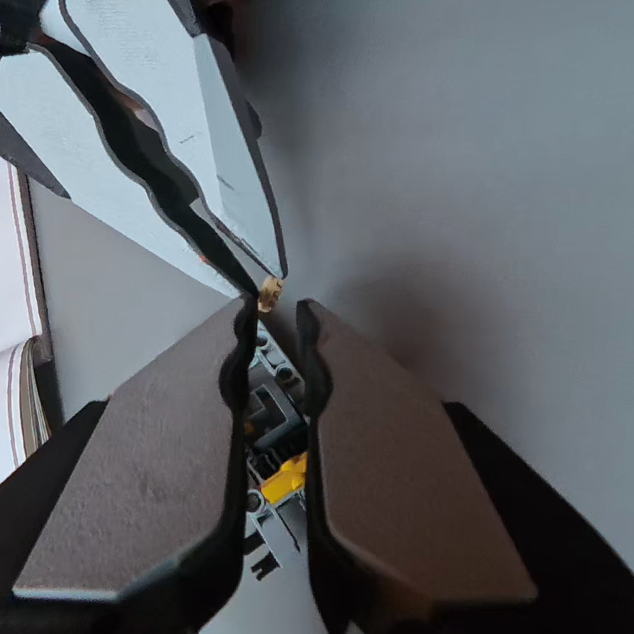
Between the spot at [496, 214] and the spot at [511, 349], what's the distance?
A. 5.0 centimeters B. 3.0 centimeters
A. 5.0 centimeters
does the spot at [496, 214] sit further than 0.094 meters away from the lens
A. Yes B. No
A. Yes
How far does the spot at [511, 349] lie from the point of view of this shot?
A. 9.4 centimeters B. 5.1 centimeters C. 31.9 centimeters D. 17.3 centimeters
D. 17.3 centimeters
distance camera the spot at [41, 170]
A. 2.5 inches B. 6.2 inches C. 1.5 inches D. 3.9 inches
B. 6.2 inches
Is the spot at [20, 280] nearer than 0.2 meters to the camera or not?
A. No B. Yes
A. No
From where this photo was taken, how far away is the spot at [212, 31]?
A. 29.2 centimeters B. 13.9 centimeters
B. 13.9 centimeters
